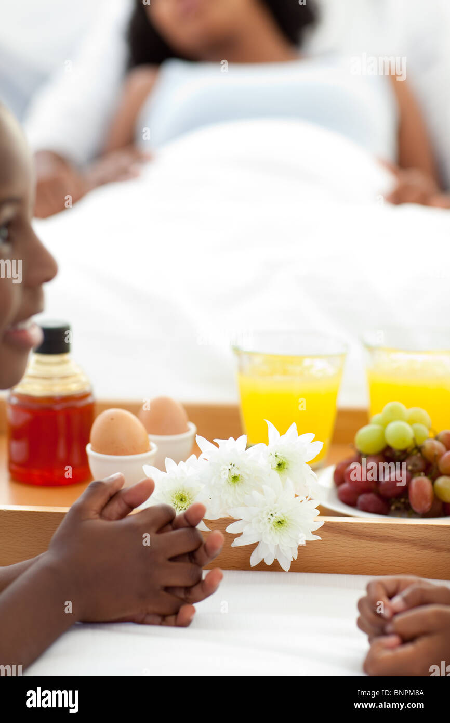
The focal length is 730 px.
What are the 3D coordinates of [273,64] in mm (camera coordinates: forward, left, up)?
(2311, -152, 937)

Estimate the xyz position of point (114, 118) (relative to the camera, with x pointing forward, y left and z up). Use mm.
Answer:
(2350, 355, 779)

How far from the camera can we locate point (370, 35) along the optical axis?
2.45 m

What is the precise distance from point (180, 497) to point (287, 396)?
12.0 inches

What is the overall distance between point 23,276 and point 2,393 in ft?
2.25

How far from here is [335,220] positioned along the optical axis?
4.36 ft

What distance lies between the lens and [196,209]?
1386mm

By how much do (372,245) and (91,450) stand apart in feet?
2.13

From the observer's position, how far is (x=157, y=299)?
3.70ft

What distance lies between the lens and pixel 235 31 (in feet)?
7.64

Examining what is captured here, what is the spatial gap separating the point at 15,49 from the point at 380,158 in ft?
4.20

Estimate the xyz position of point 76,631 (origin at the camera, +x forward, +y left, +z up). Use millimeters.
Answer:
(566, 115, -209)

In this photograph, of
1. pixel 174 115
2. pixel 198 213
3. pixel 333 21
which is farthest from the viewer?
pixel 333 21

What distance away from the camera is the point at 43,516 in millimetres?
667

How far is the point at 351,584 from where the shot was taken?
0.64m

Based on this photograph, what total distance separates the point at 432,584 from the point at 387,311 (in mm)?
629

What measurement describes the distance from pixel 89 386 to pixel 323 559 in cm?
37

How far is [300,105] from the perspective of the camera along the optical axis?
199 cm

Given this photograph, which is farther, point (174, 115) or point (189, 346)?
point (174, 115)

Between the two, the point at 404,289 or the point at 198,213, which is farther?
the point at 198,213

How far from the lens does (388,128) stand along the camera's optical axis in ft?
6.93
